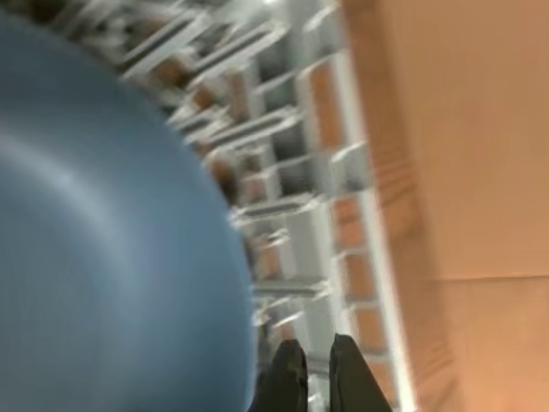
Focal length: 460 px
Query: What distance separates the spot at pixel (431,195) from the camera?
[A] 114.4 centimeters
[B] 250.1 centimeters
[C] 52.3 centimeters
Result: C
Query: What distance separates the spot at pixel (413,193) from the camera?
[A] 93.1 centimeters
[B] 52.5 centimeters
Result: B
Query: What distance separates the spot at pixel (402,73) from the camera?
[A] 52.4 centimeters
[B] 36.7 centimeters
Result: A
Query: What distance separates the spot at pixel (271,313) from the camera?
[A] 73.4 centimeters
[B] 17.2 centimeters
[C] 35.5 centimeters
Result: C
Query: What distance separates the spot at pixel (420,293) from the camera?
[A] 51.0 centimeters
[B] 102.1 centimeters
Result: A
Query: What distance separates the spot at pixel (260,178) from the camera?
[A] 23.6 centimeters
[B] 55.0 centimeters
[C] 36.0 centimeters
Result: C
